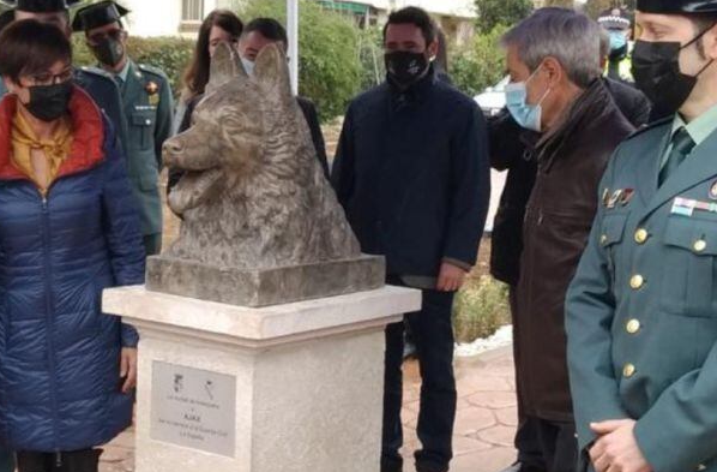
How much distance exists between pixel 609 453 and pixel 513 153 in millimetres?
2760

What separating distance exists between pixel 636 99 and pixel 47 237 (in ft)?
7.31

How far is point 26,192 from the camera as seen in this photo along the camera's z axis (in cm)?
365

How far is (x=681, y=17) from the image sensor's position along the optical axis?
259 cm

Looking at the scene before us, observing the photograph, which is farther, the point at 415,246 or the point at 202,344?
the point at 415,246

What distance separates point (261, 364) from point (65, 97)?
108 cm

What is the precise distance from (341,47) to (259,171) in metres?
24.9

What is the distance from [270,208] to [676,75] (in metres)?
1.15

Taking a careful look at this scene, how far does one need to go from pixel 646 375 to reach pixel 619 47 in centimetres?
466

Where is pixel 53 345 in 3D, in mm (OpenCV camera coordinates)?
(-910, 325, 3680)

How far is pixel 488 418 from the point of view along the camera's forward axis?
6.59m

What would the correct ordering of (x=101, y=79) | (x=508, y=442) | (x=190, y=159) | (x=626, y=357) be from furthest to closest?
(x=508, y=442) > (x=101, y=79) > (x=190, y=159) > (x=626, y=357)

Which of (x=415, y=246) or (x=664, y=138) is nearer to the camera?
(x=664, y=138)

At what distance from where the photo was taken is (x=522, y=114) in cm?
364

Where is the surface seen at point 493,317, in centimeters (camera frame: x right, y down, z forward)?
(94, 57, 870)

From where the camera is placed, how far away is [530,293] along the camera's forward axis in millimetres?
3532

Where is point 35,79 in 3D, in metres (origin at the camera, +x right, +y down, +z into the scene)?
(-0.94, -0.46, 3.58)

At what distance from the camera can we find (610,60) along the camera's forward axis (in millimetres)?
7129

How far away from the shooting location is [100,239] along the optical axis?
3754 mm

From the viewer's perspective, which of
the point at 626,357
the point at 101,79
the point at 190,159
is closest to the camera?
the point at 626,357

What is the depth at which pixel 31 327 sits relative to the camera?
3.67m

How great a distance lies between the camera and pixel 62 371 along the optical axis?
145 inches

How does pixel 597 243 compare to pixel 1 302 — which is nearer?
pixel 597 243
